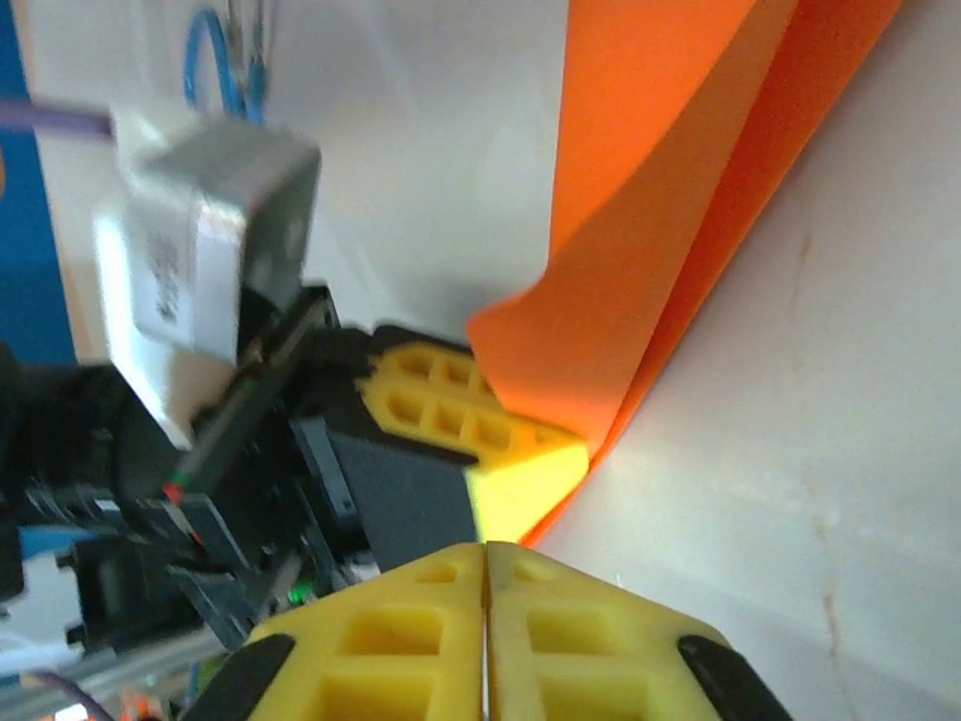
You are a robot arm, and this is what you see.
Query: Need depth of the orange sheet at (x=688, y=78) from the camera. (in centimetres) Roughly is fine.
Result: roughly 12 cm
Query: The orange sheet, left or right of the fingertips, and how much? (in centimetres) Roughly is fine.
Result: right 4 cm
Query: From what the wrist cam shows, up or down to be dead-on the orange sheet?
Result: up
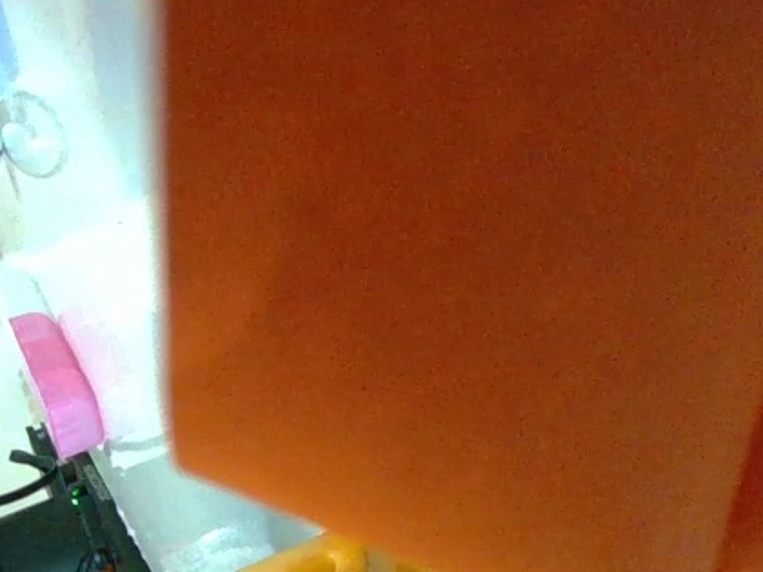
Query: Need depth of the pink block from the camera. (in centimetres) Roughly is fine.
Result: roughly 35 cm
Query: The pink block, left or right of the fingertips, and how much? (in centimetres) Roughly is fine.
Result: left 15 cm
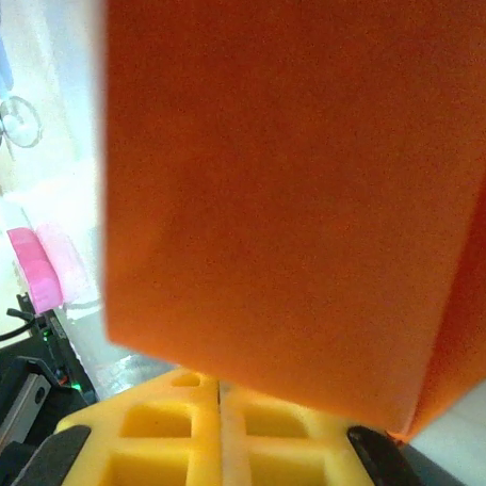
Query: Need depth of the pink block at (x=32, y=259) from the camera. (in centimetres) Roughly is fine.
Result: roughly 35 cm
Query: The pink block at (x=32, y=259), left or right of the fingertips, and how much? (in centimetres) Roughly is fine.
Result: left 16 cm
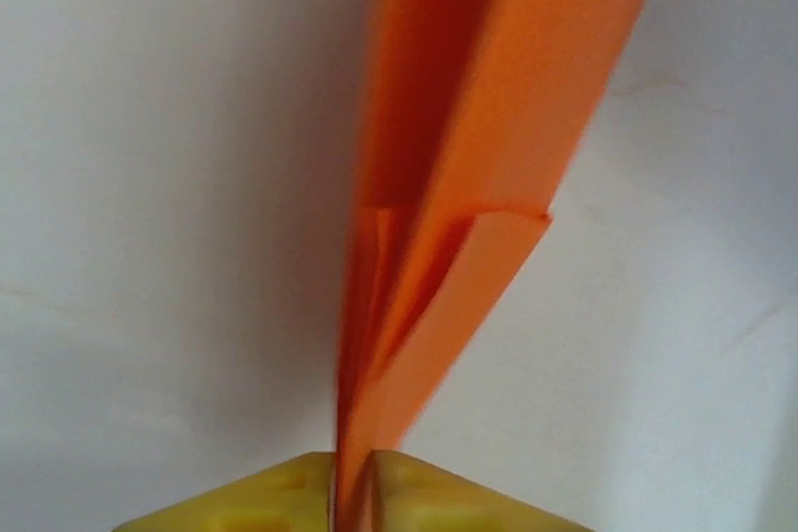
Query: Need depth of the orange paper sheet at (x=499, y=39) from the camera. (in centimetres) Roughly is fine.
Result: roughly 12 cm
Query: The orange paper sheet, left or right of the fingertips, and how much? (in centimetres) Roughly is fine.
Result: right 3 cm
